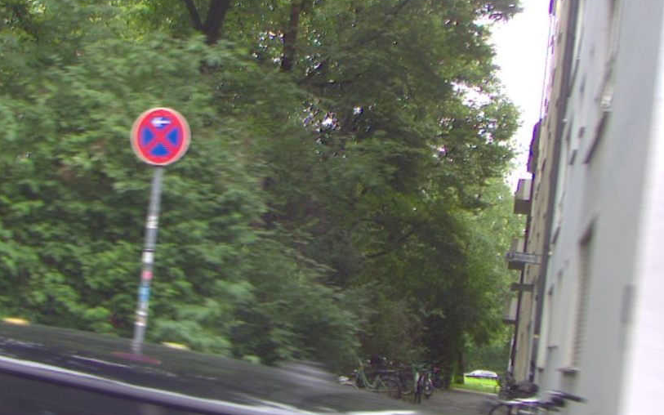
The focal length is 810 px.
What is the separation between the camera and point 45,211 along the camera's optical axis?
20.9 ft

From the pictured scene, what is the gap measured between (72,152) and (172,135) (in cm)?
96

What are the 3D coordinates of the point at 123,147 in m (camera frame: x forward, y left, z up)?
(6.51, 1.70, 0.49)

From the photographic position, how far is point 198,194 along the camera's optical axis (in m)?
6.78

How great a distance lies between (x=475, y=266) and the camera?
151ft

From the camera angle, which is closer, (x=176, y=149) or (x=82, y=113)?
(x=176, y=149)

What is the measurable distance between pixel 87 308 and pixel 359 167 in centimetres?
726

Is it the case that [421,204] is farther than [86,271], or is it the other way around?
[421,204]

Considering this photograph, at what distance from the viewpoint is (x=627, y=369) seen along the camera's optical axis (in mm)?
4884

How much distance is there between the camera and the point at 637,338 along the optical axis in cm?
471

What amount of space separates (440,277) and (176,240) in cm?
4161

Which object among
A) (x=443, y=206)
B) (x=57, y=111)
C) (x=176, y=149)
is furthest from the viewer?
(x=443, y=206)

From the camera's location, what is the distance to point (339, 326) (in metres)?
12.1

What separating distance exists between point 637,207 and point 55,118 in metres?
4.26

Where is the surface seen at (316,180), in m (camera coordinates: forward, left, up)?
(13.56, 0.31, 0.42)

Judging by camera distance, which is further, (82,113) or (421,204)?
(421,204)

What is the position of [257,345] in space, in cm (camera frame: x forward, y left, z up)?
(1063, 98, -174)

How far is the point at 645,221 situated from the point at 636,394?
94cm

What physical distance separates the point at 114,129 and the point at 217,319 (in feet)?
5.60

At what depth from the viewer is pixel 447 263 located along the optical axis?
42.7 metres

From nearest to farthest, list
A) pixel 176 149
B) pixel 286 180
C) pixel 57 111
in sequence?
1. pixel 176 149
2. pixel 57 111
3. pixel 286 180

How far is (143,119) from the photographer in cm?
680

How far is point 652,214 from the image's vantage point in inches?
190
